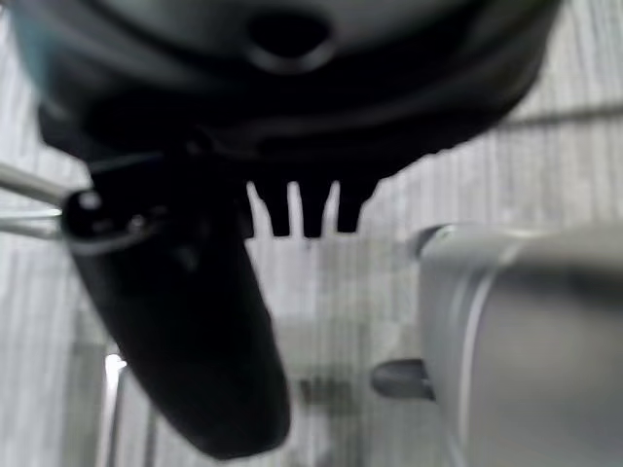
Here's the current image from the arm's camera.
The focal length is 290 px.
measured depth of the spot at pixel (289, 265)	63 cm
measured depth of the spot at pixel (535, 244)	16 cm
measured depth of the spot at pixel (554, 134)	52 cm
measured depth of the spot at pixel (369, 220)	59 cm
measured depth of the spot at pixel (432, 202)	56 cm
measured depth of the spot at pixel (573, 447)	12 cm
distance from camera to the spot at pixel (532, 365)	13 cm
